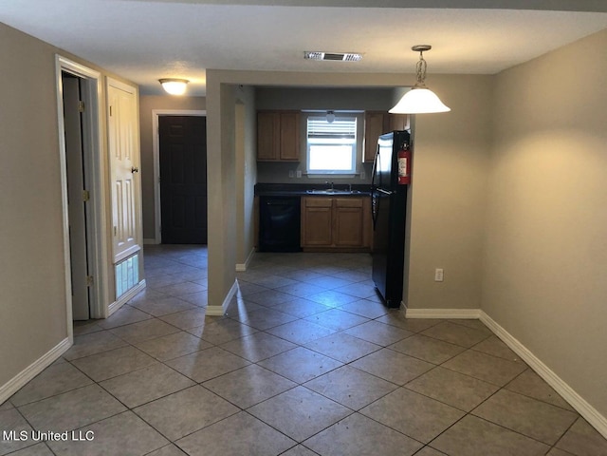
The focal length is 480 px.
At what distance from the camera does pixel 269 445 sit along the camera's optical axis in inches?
93.0

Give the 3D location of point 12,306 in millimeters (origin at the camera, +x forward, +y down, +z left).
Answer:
(2801, 461, 1711)

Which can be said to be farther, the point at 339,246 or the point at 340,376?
the point at 339,246

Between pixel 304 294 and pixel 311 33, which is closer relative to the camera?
pixel 311 33

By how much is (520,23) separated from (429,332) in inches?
96.3

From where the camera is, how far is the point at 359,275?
5.96 metres

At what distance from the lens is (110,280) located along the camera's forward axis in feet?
14.0

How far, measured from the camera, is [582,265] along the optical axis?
8.95 ft

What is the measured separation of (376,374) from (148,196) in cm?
551

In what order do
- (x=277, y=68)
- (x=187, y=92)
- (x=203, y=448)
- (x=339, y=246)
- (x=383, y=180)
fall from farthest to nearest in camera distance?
(x=339, y=246)
(x=187, y=92)
(x=383, y=180)
(x=277, y=68)
(x=203, y=448)

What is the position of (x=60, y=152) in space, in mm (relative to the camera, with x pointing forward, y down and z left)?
(3299, -523, 1687)

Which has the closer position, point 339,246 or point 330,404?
point 330,404

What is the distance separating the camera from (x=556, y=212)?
3.02 meters

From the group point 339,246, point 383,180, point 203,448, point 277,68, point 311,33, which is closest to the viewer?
point 203,448

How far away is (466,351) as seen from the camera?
356 centimetres

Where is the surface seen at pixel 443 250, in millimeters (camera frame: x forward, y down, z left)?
(4250, 199, -1250)

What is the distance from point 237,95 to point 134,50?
6.42ft

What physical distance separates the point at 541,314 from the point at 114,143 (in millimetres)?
3738

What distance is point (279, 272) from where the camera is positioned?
604cm

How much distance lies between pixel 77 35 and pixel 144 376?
2.17 metres

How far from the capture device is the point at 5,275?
272 centimetres

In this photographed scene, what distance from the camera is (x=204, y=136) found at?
24.5 feet

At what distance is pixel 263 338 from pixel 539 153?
2438 mm
